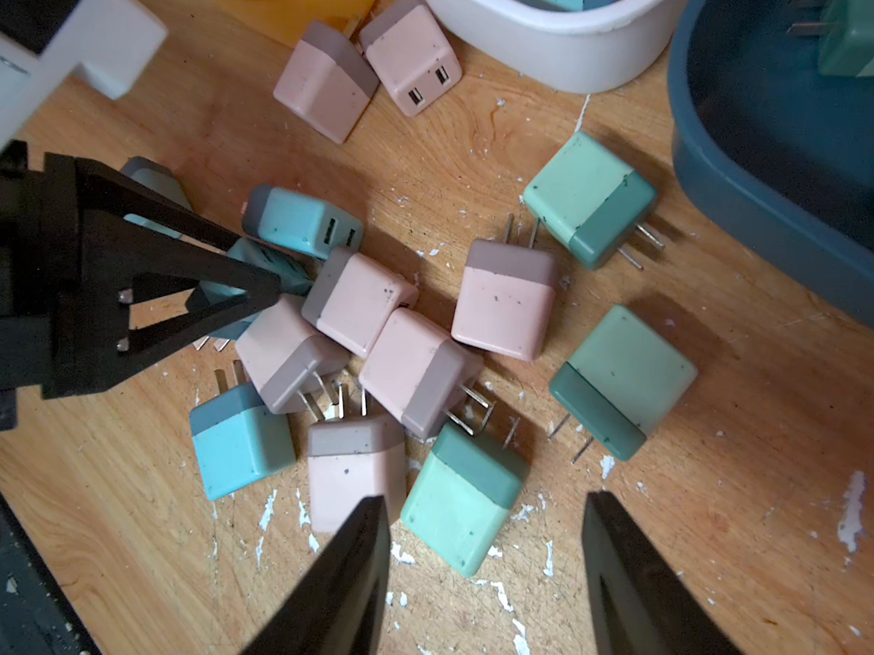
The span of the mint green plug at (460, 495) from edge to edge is 4.1 centimetres.
